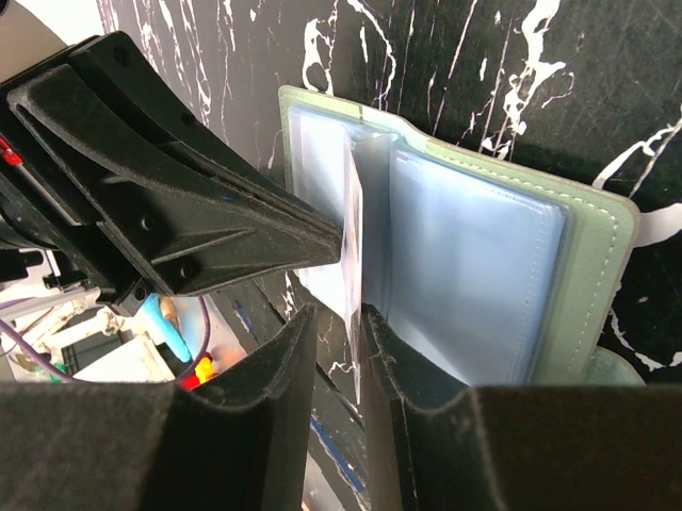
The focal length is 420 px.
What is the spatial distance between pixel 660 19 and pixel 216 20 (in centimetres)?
23.3

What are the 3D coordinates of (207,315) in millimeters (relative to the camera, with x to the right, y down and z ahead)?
(-180, 75, 558)

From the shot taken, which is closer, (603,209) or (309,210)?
(603,209)

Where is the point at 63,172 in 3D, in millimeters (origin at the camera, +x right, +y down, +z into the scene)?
(-100, -31, 149)

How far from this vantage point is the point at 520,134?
10.6 centimetres

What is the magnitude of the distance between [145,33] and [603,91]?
42.0 centimetres

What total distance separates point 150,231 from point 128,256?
1.5cm

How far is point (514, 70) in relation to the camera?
102 millimetres

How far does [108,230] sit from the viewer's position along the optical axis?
16.6cm

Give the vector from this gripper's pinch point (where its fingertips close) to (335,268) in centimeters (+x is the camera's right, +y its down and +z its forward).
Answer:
(-0.1, -1.6, 4.0)

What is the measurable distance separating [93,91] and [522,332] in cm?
16.8

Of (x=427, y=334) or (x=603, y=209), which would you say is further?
(x=427, y=334)

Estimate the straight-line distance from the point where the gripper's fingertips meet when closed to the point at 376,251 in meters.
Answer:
0.027

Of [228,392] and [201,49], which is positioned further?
[201,49]

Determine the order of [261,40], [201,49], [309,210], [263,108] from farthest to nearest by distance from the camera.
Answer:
[201,49] > [263,108] > [261,40] > [309,210]

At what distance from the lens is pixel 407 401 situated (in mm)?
66

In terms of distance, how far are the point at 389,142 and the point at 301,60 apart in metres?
0.073

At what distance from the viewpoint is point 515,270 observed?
107mm

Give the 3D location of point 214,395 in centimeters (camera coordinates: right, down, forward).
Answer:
(-2.2, 2.3, 7.1)

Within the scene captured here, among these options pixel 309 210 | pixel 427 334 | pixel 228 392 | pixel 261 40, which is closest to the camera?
pixel 228 392

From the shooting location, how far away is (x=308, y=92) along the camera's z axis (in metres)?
0.180

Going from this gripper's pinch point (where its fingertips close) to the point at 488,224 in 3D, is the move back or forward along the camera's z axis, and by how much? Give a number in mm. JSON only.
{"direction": "back", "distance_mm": 39}

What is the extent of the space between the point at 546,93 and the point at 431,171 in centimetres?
3.6

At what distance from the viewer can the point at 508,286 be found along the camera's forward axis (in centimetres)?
11.0

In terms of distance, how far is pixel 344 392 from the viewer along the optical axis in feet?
0.855

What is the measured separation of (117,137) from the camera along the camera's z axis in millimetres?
146

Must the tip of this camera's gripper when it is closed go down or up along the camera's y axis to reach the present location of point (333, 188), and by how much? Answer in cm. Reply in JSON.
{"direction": "up", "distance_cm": 4.9}
